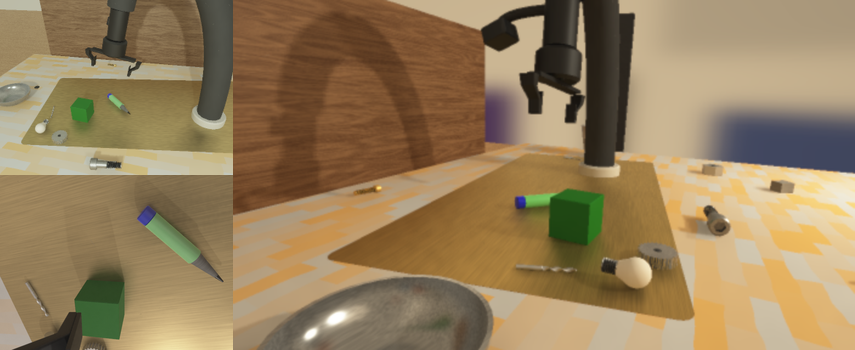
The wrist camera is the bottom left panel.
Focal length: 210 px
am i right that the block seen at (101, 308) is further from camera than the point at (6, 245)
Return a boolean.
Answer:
false
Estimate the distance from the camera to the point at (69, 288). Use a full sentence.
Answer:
The z-distance from the camera to the point at (69, 288) is 27.5 cm.
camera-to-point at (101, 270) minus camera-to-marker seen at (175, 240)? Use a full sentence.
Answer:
Taking the marker seen at (175, 240) as the reference, the point at (101, 270) is farther away by 4.7 cm.
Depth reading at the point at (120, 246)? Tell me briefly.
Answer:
The point at (120, 246) is at a depth of 24.1 cm.
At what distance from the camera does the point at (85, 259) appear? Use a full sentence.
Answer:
The distance from the camera to the point at (85, 259) is 25.5 cm.
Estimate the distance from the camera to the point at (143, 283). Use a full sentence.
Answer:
The photo places the point at (143, 283) at a depth of 25.4 cm.
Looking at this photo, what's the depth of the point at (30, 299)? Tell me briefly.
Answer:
The point at (30, 299) sits 29.3 cm from the camera.
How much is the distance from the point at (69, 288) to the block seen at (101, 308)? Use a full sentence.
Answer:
Measured in 3D, the distance from the point at (69, 288) to the block seen at (101, 308) is 7.5 cm.
